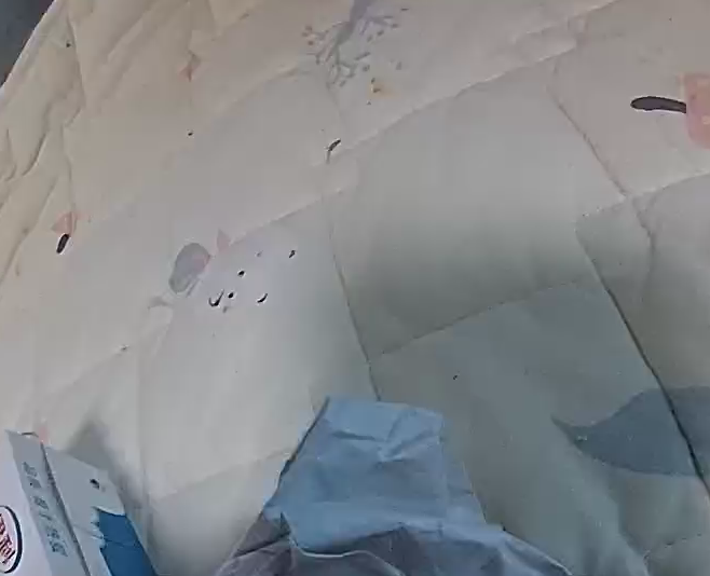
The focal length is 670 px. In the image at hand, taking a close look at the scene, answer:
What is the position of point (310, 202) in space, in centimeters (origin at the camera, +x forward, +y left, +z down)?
(20.6, 1.4, -2.7)

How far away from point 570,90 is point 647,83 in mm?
22

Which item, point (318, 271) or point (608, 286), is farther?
point (318, 271)

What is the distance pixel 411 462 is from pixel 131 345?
14.7 cm

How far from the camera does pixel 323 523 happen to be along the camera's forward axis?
0.310 feet

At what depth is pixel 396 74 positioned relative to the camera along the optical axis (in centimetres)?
21.9

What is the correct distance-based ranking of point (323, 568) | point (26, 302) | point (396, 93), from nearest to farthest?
point (323, 568) → point (396, 93) → point (26, 302)

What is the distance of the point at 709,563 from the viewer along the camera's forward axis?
100mm

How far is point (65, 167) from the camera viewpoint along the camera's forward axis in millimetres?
307

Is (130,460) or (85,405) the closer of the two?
(130,460)

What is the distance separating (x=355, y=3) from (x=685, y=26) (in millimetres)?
137

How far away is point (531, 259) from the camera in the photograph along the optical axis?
15.4 centimetres

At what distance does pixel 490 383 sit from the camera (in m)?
0.143

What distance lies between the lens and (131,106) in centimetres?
31.2

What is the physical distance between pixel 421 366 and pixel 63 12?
0.283 m

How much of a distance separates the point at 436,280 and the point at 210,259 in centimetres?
8.7

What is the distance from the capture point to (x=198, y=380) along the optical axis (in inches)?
7.61

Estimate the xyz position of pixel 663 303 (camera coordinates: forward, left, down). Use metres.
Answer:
(0.131, -0.065, 0.001)

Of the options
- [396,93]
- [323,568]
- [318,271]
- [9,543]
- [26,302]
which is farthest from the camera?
[26,302]

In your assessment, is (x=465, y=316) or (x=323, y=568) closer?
(x=323, y=568)

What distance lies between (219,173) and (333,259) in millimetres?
80

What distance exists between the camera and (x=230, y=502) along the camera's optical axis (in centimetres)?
16.4

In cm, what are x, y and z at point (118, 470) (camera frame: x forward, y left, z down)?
(19.2, 7.4, 5.5)
